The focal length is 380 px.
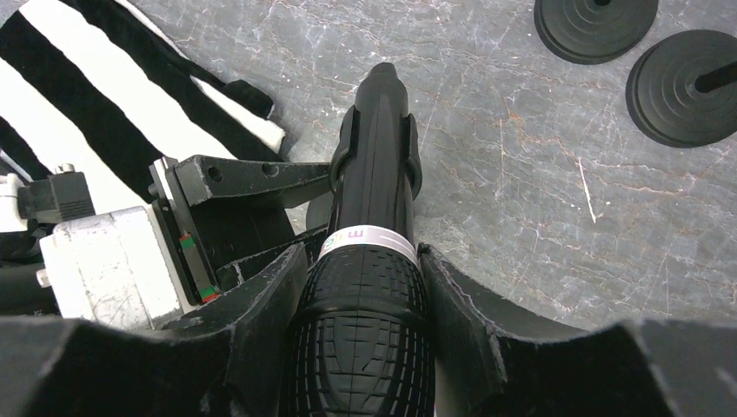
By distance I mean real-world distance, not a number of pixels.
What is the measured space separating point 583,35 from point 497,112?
106mm

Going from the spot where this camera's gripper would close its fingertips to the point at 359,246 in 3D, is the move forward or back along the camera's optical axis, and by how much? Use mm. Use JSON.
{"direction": "back", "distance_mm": 28}

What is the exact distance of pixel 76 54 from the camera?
43.8 centimetres

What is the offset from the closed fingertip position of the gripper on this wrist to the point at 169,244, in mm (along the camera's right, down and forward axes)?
(-83, -2, 11)

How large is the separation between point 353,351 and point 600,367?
0.07 m

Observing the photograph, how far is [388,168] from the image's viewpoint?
0.15 meters

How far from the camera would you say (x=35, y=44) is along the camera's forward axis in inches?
17.54

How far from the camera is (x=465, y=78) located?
0.40m

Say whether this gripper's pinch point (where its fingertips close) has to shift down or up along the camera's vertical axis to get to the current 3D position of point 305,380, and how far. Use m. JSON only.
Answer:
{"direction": "down", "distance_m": 0.026}

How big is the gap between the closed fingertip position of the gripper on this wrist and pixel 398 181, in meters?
0.03

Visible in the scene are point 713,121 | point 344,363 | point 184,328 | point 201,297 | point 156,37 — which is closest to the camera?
point 184,328

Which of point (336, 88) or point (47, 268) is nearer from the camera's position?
point (47, 268)

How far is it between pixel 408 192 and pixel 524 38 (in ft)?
1.08

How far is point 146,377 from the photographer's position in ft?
0.15

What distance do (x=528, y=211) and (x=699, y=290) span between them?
0.18 m

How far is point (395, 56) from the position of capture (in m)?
0.41

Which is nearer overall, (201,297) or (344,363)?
(344,363)

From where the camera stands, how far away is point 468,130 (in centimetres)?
40.0

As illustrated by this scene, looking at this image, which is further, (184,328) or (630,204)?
(630,204)

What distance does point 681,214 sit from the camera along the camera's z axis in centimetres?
37.3

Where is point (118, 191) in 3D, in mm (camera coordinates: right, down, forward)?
(-280, -21, 420)

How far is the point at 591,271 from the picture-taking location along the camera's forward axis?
386 mm

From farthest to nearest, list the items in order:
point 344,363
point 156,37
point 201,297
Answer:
point 156,37 → point 201,297 → point 344,363

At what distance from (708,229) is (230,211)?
44.7cm

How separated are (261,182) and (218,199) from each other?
2.5 cm

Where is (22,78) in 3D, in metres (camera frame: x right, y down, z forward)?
(-0.415, -0.158, 0.449)

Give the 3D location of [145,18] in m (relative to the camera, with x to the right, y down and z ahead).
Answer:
(-0.264, -0.228, 0.444)
